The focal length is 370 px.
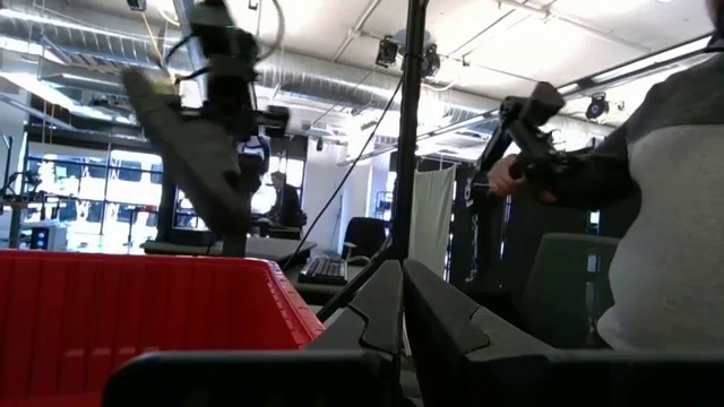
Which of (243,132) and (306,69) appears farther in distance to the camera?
(306,69)

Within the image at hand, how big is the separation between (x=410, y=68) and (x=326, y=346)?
2.835ft

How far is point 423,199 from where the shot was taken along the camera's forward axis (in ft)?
15.948

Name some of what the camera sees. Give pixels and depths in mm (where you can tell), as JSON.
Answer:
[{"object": "keyboard", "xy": [322, 269], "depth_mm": 1279}, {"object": "person", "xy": [668, 227]}, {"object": "red bin", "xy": [137, 305]}]

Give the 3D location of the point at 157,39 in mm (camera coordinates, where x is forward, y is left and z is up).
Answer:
(3714, 2121, 1723)

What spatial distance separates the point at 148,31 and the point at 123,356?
13.730 ft

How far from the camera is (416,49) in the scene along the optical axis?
84.7cm

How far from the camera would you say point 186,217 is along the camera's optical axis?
125.2 centimetres

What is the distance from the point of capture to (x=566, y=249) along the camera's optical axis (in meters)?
1.897

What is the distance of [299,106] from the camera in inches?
224.84

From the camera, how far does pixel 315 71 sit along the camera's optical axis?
4.441 meters

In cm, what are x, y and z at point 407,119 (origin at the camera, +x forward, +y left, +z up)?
(83.1, -9.7, 19.9)

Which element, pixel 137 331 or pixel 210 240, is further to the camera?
pixel 210 240

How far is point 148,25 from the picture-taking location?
368.0 centimetres

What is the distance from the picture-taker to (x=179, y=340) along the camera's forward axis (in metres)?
0.568

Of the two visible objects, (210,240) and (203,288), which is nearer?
(203,288)

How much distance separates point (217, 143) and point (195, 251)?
774 mm
